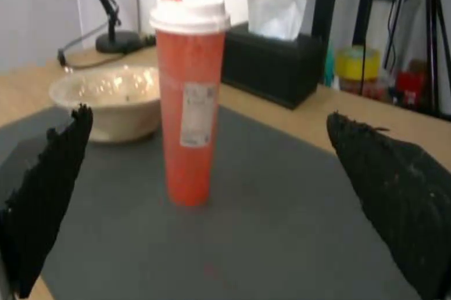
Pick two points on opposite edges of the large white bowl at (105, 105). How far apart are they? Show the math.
True size ~ 12.8 cm
Edge pixels: (103, 67), (107, 141)
Size in pixels = sqrt((107 - 103)**2 + (141 - 67)**2) = 74 px
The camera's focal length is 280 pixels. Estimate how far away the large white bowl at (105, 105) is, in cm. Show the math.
Depth = focal length * true size / size in pixels = 280 * 12.8 / 74 = 48.4 cm
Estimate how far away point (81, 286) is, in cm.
28.2
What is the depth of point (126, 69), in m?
0.542
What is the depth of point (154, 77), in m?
0.530
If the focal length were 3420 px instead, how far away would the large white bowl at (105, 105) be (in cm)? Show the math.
Depth = focal length * true size / size in pixels = 3420 * 12.8 / 74 = 591.6 cm
